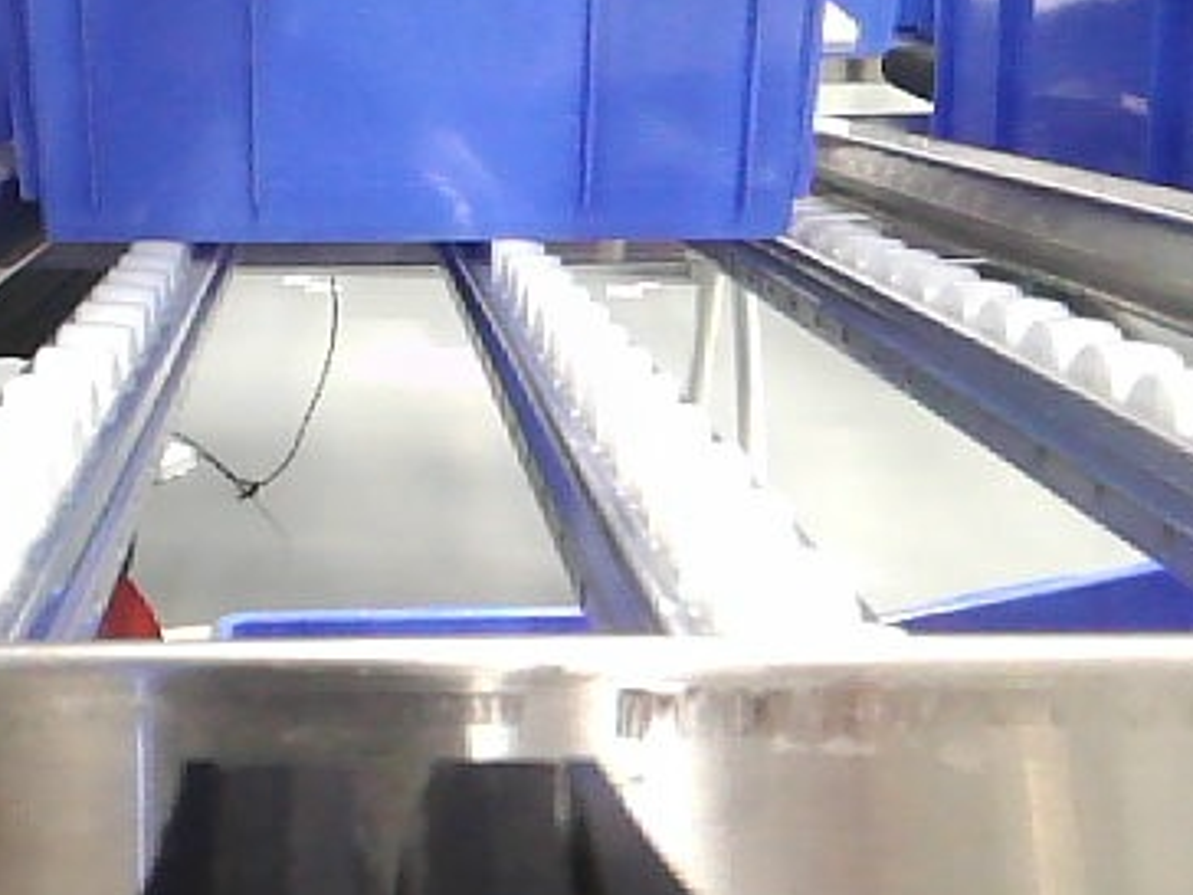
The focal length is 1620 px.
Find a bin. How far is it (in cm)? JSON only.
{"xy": [322, 18], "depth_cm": 65.7}
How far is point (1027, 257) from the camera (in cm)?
70.7
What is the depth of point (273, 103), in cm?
67.1
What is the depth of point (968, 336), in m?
0.55
